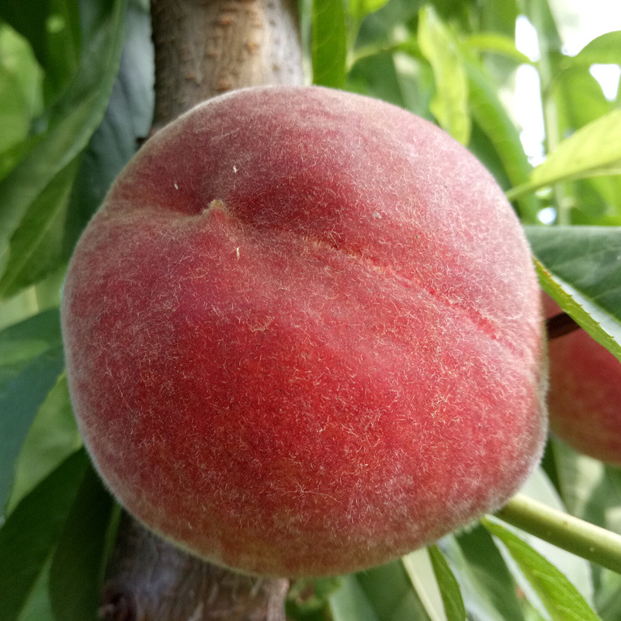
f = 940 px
1. how far away is the narrow leaf at pixel (x=445, y=75) from the camera in this shot
Roughly is fine.
32 centimeters.
2. What distance separates the green leaf at pixel (x=501, y=133) from the camera? Roughly is fine.
36 centimeters.
3. How much distance separates the camera from the point at (x=339, y=127)? Roughly is fine.
24 centimeters.
